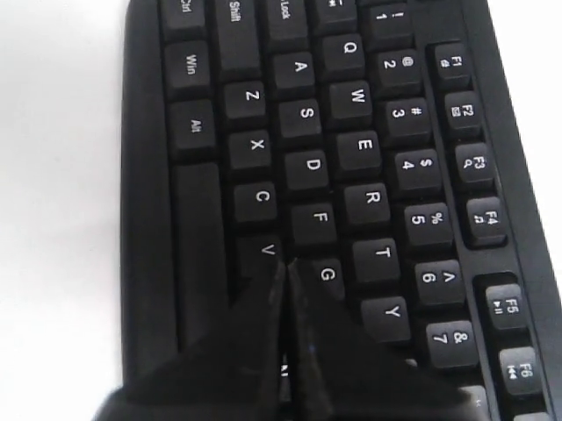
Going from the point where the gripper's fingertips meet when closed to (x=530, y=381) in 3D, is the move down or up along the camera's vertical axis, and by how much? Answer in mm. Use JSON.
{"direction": "down", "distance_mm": 24}

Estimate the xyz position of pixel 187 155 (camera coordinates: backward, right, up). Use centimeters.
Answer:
(-15.5, -3.3, 1.3)

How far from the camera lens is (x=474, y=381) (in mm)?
135

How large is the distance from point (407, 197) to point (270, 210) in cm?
4.7

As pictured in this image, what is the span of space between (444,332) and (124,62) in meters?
0.15

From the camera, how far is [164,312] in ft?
0.48

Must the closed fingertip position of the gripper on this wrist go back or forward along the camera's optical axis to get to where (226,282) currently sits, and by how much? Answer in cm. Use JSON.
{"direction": "forward", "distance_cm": 2.4}

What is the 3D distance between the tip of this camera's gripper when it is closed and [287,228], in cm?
3.5

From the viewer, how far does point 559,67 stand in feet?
0.57

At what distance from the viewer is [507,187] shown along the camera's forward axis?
15.0cm

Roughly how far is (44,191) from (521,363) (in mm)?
177

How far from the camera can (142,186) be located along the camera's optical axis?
6.14 inches

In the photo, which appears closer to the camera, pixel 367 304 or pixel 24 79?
pixel 367 304

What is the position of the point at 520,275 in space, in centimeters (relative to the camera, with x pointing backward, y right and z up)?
(-14.4, 7.9, -2.7)

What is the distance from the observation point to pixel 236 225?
0.485ft

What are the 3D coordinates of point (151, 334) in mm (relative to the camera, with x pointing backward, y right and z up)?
(-145, -43, -47)

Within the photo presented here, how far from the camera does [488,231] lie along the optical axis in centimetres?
14.3

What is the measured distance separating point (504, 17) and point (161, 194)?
0.507ft

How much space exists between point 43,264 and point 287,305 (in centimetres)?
11.0

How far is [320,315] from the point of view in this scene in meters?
0.09

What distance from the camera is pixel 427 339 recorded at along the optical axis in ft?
0.45

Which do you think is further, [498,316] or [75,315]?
[75,315]

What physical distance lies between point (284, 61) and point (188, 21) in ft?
0.13

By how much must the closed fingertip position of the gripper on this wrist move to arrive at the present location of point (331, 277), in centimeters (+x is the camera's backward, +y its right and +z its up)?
(-2.2, 1.5, 0.6)
